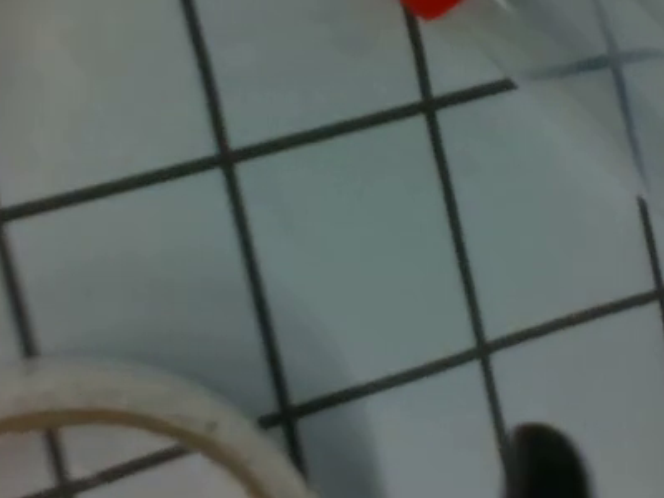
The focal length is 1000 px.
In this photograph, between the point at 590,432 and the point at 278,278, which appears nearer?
the point at 278,278

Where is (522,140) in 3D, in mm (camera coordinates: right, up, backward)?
(43, 25, -225)

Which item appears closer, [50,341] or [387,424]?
[50,341]

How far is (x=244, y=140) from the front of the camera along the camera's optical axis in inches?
8.03

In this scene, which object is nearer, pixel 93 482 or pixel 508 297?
pixel 93 482

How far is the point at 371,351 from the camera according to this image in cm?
21.6

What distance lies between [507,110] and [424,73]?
0.022 meters

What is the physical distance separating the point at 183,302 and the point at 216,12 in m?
0.059

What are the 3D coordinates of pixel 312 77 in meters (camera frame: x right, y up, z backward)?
(-0.004, 0.036, -0.208)

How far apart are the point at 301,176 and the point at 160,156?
30 mm

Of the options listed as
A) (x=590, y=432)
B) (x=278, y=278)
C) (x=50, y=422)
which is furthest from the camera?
(x=590, y=432)

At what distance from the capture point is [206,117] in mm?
201

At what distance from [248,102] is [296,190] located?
0.021m

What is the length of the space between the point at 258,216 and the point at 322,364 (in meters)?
0.035

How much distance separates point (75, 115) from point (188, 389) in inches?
2.24

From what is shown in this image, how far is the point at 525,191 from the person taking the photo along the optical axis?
0.227 meters

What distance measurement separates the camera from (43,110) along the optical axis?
7.50 inches

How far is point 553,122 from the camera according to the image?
228mm

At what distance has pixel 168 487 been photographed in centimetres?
20.4

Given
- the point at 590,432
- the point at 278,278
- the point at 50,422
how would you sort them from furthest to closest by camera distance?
the point at 590,432 → the point at 278,278 → the point at 50,422

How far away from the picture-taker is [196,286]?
202mm

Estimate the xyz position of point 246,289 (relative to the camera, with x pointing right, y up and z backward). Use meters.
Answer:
(-0.018, -0.008, -0.206)

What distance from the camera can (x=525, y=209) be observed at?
227 mm
